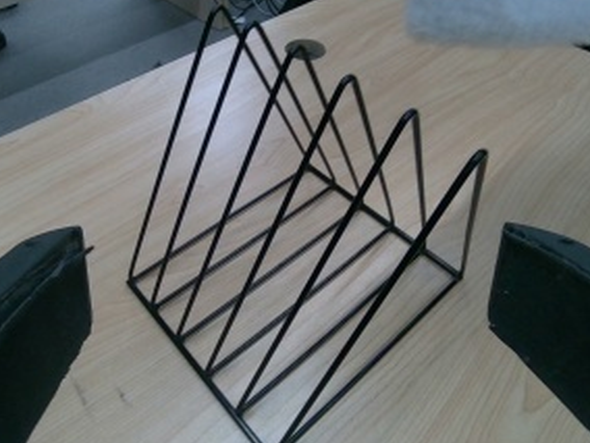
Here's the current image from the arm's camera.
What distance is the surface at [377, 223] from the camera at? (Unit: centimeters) The surface at [377, 223] lies at roughly 37.7 cm from the camera.
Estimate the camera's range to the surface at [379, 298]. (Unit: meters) The range from the camera to the surface at [379, 298] is 0.198 m.
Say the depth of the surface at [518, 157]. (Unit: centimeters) Looking through the camera, the surface at [518, 157] is about 44.5 cm away.
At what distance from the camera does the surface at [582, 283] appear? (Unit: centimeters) Relative to the camera, the surface at [582, 283] sits at a depth of 7.0 cm.
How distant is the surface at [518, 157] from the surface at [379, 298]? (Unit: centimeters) Taking depth into account, the surface at [379, 298] and the surface at [518, 157] are 31.4 cm apart.
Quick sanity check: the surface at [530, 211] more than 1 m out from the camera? No.
